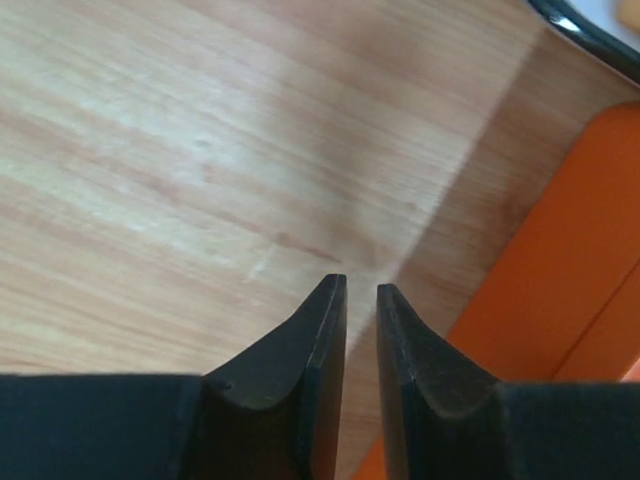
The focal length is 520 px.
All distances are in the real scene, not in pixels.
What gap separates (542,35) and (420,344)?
9.0cm

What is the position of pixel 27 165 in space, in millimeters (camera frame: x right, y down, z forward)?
(-79, -20, 146)

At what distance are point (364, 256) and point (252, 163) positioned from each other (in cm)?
4.2

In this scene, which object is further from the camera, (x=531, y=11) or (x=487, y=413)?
(x=531, y=11)

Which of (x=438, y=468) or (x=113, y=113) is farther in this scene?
(x=113, y=113)

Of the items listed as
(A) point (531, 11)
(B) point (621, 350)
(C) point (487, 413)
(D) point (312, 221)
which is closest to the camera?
(C) point (487, 413)

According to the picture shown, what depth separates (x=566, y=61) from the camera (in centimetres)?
13.3

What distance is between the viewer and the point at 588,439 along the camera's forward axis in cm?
3.0

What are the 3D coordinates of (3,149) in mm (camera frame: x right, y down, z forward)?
(-85, -24, 145)

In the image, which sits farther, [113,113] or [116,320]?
[116,320]

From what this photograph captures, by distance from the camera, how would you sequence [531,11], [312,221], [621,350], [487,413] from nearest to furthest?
1. [487,413]
2. [621,350]
3. [531,11]
4. [312,221]

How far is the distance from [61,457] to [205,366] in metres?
0.14

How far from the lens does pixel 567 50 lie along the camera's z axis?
13.2cm

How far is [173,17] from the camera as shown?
0.430ft

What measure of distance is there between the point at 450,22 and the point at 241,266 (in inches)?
3.50

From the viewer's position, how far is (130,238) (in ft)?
0.51

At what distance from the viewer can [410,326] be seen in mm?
105

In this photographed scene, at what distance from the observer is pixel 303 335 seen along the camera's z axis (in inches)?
3.99

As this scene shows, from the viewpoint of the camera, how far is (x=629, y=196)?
11.4 centimetres

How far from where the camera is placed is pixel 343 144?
14.3 centimetres

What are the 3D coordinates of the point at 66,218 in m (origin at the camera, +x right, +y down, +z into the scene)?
(-0.071, -0.006, 0.153)

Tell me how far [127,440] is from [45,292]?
0.484 feet
